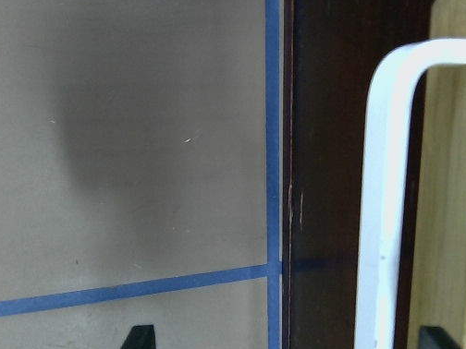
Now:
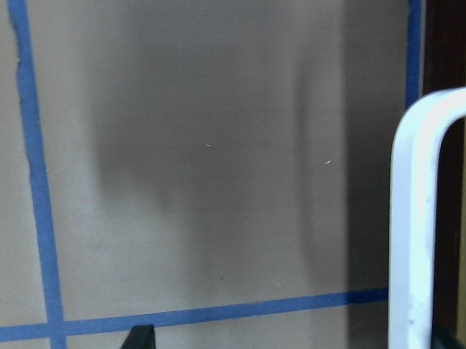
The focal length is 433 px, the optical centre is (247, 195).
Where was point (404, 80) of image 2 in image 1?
[264, 58]
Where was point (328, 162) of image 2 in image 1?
[188, 140]
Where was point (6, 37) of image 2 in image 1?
out of view
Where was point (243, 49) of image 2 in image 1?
[88, 19]
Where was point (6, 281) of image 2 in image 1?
out of view
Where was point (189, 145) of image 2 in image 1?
[32, 121]
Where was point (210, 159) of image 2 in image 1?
[57, 136]
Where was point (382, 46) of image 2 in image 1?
[239, 22]
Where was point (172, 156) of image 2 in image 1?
[13, 132]
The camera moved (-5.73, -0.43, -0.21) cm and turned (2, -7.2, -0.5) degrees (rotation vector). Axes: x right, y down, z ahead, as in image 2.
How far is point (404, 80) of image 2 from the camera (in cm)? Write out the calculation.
In image 1: (264, 58)
Lens distortion: small
Without the rotation = (264, 58) rotated by (-2, 7.2, 0.5) degrees = (320, 73)
Shift in x = 320 − 404 = -84 px
Pixels from centre = 320 − 247 = 73 px
Depth = (focal length × move right − pixels from centre × move ahead) / shift = (433 × (-5.73) − 73 × (-0.21)) / (-84) = (-2481.09 − (-15.33)) / (-84) = -2465.76 / (-84) = 29.4 cm
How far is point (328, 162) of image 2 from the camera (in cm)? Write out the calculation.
In image 1: (188, 140)
Lens distortion: small
Without the rotation = (188, 140) rotated by (-2, 7.2, 0.5) degrees = (243, 155)
Shift in x = 243 − 328 = -85 px
Pixels from centre = 243 − 247 = -4 px
Depth = (focal length × move right − pixels from centre × move ahead) / shift = (433 × (-5.73) − (-4) × (-0.21)) / (-85) = (-2481.09 − 0.84) / (-85) = -2481.93 / (-85) = 29.2 cm
